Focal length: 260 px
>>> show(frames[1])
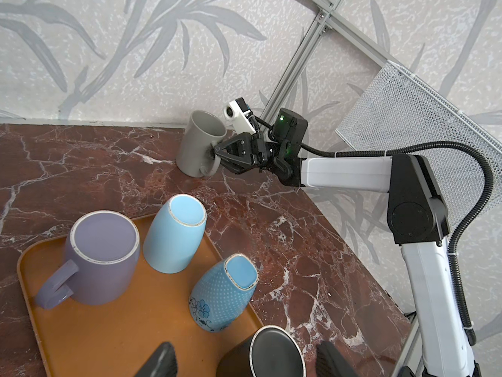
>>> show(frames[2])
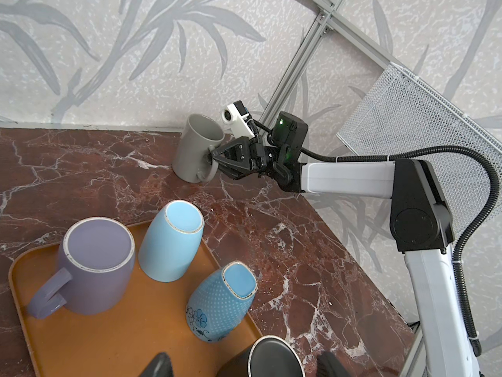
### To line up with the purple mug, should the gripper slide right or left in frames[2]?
left

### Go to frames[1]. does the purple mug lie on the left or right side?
left

